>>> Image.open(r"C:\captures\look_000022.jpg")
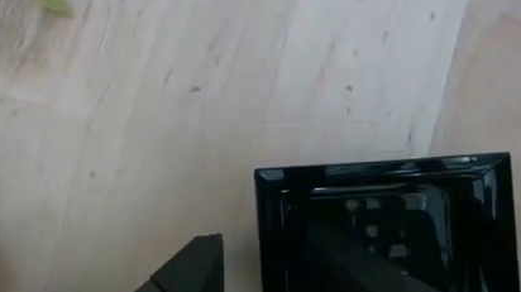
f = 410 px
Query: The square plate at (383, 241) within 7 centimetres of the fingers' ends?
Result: yep
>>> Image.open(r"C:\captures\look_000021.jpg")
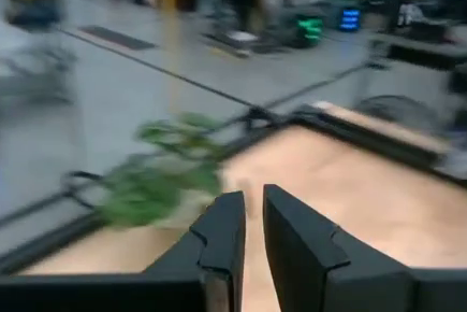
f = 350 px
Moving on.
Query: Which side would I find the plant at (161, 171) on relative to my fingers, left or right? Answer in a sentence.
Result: For the plant at (161, 171), it's left.
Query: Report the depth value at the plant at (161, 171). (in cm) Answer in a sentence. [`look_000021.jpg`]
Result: The camera is 37.5 centimetres from the plant at (161, 171).
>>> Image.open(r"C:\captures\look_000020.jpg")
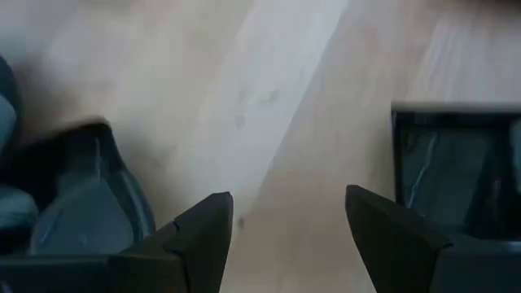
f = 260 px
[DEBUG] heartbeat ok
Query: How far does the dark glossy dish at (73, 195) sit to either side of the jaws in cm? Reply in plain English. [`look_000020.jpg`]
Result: 8.4 centimetres left to line up with the dark glossy dish at (73, 195).
